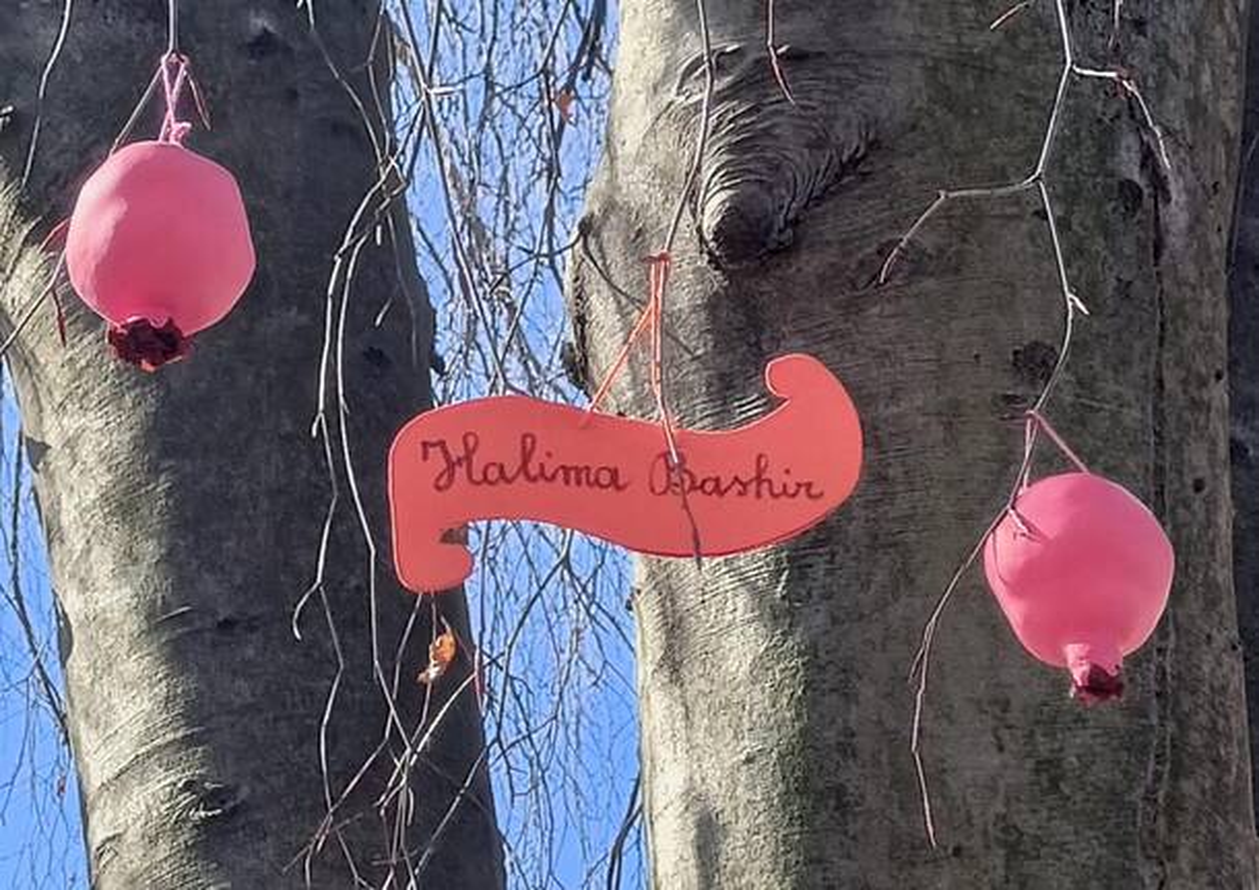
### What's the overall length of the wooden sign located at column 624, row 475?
Approximately 0.24 m

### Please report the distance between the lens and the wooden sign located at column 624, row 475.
Approximately 1.91 m

